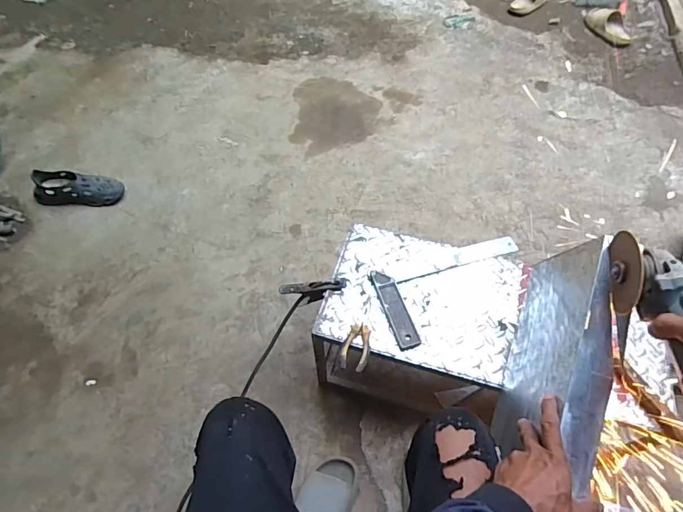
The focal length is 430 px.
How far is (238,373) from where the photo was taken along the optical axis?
1.095 metres

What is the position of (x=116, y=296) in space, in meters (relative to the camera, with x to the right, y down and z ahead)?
(-0.636, 0.115, 1.209)

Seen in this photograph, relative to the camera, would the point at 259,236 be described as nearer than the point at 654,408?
No

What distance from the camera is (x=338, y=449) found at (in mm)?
1007

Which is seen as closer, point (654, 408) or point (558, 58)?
point (654, 408)

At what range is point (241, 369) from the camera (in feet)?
3.606

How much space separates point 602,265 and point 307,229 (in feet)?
3.069

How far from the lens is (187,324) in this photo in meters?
1.175

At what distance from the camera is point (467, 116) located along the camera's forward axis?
170.8 centimetres

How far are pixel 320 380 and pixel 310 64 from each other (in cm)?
143.2

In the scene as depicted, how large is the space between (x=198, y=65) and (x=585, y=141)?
164.2 centimetres

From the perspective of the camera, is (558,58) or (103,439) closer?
(103,439)

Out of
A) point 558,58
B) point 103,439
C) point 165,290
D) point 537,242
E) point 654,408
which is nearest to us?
point 654,408

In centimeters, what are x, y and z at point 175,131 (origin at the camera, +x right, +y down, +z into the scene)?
(-63.7, -47.7, 164.2)

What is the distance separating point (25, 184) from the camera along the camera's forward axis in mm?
1504

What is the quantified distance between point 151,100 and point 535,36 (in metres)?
1.747

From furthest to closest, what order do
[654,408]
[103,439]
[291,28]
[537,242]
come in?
[291,28], [537,242], [103,439], [654,408]

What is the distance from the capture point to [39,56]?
2.073 meters

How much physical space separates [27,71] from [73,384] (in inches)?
69.42

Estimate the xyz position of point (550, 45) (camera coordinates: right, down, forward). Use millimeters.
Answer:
(953, -958, 1954)

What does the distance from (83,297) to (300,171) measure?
79.2 cm

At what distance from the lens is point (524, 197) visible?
1.471 m

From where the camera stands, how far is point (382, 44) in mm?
2012
